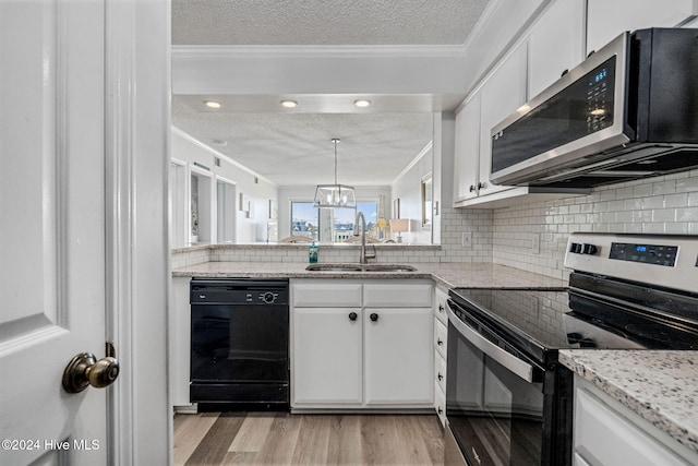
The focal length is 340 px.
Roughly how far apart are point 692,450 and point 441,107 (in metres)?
2.35

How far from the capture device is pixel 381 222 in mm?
6320

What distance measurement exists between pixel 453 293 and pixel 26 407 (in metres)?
1.33

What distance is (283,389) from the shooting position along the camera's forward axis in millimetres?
2100

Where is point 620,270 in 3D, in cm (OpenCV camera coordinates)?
(95, 13, 121)

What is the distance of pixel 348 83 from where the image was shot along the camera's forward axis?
2.19m

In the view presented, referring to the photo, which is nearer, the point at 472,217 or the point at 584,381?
the point at 584,381

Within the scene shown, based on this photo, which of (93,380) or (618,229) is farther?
(618,229)

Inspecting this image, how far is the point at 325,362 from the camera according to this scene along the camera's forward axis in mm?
2074

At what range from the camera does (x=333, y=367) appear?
6.80ft

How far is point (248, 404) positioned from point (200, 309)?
2.16 feet

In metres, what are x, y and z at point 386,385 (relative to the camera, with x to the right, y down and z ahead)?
(0.23, 0.92, 2.07)

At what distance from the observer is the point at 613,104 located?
86cm

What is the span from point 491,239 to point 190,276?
2.11 metres

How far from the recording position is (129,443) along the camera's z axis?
2.15 feet

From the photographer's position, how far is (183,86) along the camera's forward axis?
2.21 m

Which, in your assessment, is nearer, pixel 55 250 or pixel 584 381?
pixel 55 250

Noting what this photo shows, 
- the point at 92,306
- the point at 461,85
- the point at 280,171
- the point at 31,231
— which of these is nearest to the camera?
the point at 31,231

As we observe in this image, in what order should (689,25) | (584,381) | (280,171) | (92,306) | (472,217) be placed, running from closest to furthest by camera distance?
(92,306) < (584,381) < (689,25) < (472,217) < (280,171)

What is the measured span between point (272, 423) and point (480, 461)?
1.34 m

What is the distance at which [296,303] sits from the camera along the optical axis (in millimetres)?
2084

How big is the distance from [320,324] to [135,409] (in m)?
1.43

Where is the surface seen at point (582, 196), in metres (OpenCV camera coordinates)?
(1.13, -0.17, 1.66)
